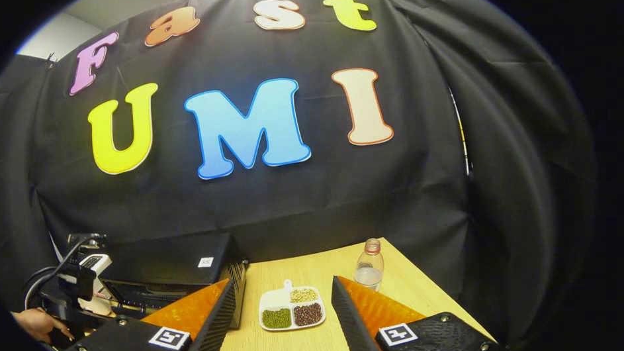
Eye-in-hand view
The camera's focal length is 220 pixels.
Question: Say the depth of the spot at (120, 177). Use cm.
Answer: Maybe 46.9 cm.

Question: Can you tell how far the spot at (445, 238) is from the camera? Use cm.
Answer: Close to 72.8 cm.

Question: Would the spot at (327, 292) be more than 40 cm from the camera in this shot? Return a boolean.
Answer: True

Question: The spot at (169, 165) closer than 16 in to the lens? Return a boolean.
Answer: False

